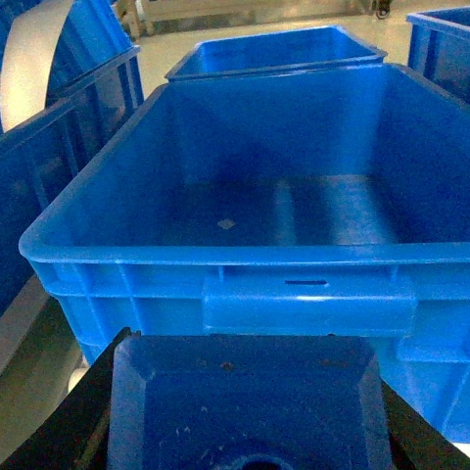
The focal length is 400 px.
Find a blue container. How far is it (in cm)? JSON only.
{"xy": [327, 46], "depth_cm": 85.0}
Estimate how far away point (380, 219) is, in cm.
48.7
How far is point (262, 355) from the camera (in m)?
0.066
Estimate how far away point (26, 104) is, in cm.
52.2
